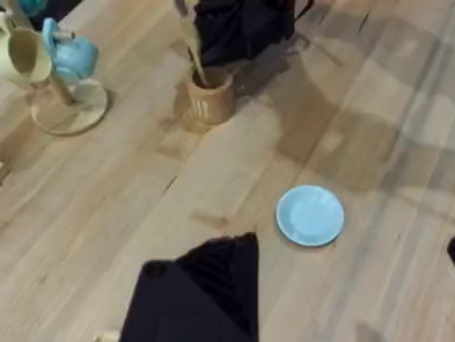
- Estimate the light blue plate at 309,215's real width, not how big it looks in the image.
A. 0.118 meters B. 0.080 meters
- B.
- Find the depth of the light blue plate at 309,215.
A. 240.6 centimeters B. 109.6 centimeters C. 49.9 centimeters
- C.
